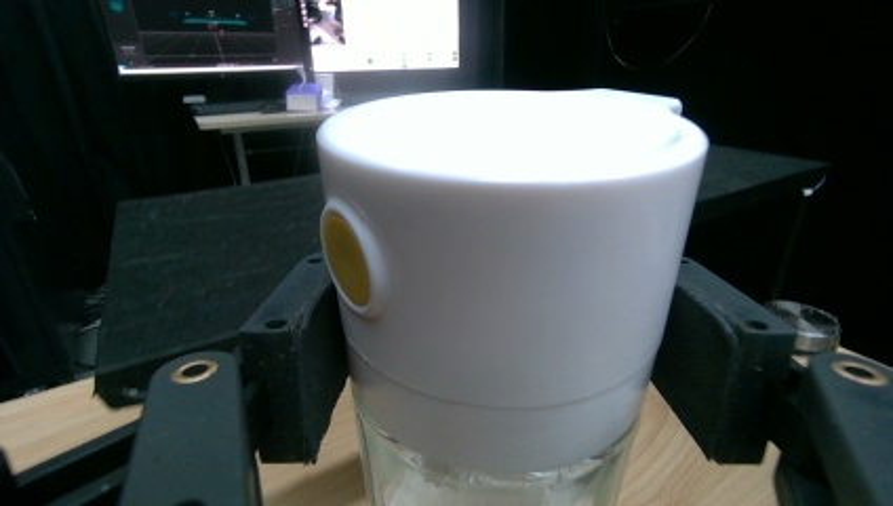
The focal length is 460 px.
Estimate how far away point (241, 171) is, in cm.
167.6
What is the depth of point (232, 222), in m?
0.26
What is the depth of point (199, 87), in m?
1.63
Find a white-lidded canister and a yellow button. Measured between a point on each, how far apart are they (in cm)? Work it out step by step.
White-lidded canister: pixel (510, 195), depth ≈ 4.6 cm
Yellow button: pixel (346, 258), depth ≈ 5.9 cm
Difference across the image ≈ 2.1 cm
Depth difference = 5.9 - 4.6 = 1.3 cm
Straight-line distance = √(difference across the image² + depth difference²) = √(2.1² + 1.3²) = 2.5 cm
